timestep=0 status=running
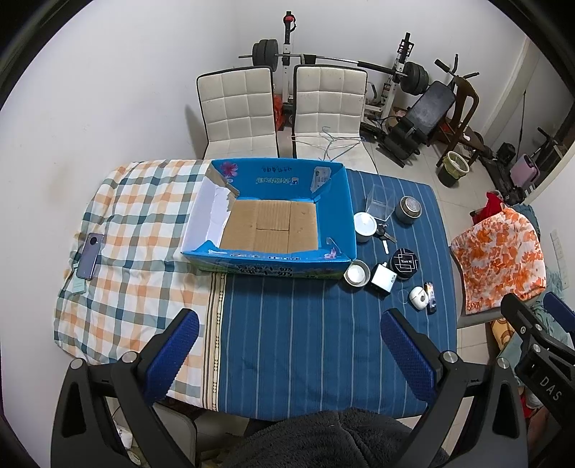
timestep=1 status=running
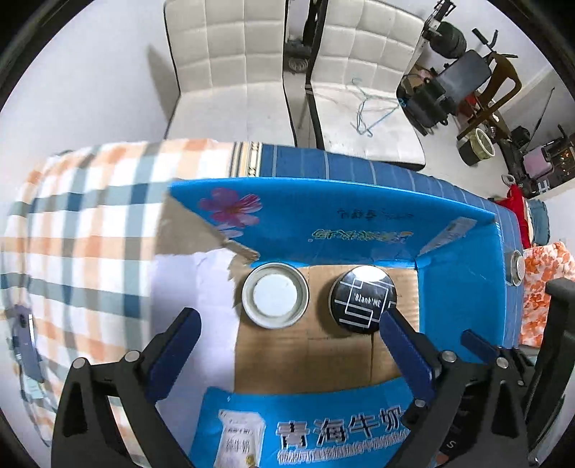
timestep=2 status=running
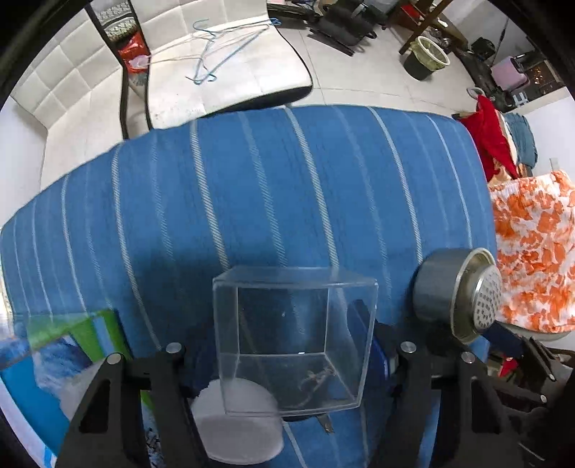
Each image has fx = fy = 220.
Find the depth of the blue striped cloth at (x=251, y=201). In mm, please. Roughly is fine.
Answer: 128
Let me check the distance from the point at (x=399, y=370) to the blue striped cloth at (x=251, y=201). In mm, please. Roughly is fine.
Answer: 116
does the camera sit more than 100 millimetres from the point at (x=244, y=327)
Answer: Yep
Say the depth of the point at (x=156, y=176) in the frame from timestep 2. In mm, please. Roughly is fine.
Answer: 119
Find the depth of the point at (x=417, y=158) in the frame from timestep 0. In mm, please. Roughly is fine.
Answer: 1715
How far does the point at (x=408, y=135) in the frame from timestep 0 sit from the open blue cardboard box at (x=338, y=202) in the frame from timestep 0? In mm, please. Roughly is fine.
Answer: 1504
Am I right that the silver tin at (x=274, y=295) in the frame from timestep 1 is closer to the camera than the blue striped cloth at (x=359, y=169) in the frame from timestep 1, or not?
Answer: Yep
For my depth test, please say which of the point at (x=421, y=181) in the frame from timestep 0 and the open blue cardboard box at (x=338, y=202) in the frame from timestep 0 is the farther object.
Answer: point at (x=421, y=181) in the frame from timestep 0
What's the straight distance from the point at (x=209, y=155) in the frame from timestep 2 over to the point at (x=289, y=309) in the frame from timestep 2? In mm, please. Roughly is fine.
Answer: 109
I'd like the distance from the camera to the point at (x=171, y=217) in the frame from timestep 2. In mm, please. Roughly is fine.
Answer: 121
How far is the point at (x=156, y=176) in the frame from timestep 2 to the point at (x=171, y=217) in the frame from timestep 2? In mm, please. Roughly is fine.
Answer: 31
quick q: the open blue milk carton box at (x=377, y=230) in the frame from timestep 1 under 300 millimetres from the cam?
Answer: Yep
